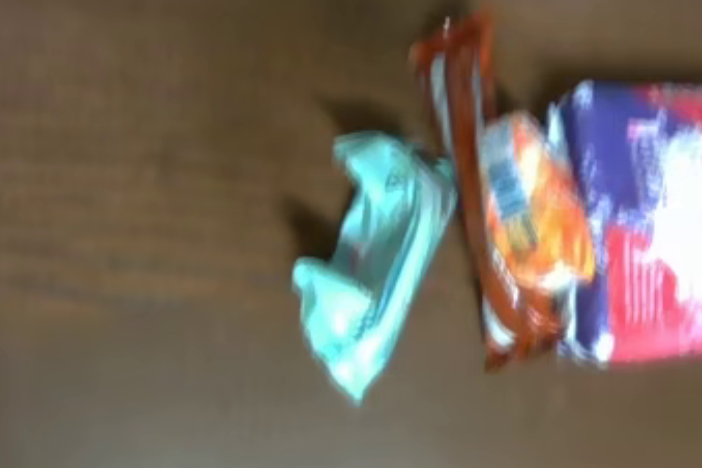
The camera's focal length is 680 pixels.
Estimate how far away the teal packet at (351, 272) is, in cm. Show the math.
Actual size ≈ 10.1 cm
Endpoints: (317, 354), (407, 145)
Size in pixels = √((407 − 317)² + (354 − 145)²) = 228 px
Distance from the camera = focal length × actual size ÷ size in pixels = 680 × 10.1 ÷ 228 = 30.1 cm
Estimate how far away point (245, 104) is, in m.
0.328
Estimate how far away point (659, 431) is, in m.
0.379
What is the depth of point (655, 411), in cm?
37.9
